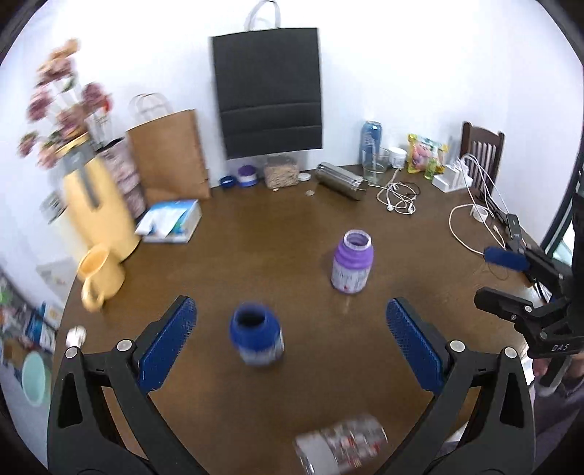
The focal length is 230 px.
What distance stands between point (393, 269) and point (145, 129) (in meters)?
0.687

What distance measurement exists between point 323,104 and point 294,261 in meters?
0.494

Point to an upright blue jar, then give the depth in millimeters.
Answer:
(257,338), 224 millimeters

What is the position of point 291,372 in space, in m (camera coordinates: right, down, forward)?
(0.002, 0.190, 0.268)

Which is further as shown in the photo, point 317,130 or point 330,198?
point 330,198

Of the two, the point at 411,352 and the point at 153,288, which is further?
the point at 153,288

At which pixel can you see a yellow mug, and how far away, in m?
(99, 278), 0.321 m

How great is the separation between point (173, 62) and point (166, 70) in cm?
3.0

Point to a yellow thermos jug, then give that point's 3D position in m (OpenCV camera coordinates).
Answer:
(97, 208), at (-0.404, -0.053, 0.340)

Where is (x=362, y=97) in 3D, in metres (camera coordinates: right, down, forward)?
(0.239, -0.447, 0.612)

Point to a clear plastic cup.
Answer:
(341, 446)

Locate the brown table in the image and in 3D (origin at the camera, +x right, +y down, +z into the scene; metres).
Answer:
(256, 234), at (-0.075, 0.001, 0.492)

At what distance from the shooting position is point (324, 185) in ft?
2.131

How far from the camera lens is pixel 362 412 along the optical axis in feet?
0.701

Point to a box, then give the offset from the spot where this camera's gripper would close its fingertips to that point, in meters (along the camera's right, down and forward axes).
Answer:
(172, 221), offset (-0.259, -0.062, 0.317)

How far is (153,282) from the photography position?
0.389m

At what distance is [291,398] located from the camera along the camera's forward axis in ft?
0.780

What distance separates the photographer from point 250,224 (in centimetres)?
52.1

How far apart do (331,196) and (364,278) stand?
0.315m

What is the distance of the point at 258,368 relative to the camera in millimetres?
272

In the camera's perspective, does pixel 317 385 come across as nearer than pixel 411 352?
No

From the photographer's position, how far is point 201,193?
608 millimetres

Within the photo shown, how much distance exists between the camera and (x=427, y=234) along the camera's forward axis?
0.473 m
